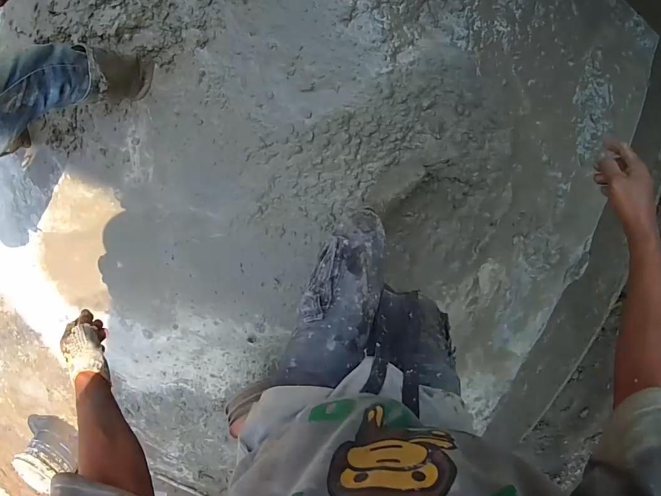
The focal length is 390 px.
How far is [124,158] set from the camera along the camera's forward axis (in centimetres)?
106.1

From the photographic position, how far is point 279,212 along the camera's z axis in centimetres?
112.3

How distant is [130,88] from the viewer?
0.900m

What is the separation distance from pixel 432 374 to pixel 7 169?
5.216 ft

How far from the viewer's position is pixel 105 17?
0.803 m

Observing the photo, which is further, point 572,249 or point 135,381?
point 135,381

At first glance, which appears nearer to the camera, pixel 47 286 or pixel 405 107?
pixel 405 107

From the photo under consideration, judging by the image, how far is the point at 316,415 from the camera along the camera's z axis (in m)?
0.361

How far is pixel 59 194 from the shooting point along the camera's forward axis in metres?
1.123

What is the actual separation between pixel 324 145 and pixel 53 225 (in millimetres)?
1021

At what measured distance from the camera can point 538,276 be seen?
1.141 meters

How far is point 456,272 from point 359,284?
673 millimetres

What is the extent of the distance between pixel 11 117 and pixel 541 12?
4.224 ft

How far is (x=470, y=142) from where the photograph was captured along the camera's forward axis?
3.265ft

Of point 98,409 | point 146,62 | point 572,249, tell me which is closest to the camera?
point 98,409

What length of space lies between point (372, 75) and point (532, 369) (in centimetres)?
104.2

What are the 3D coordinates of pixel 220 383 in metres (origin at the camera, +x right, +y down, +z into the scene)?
(-0.403, 0.506, 1.339)

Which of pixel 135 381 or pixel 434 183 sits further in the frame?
pixel 135 381

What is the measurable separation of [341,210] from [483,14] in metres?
0.706

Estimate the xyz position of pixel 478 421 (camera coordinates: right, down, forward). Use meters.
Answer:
(0.605, 0.666, 1.343)

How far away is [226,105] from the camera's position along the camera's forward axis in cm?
100.1

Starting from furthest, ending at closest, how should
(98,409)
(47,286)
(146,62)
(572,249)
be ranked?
(47,286), (572,249), (146,62), (98,409)

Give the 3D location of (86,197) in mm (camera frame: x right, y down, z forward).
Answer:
(-811, -183, 1108)
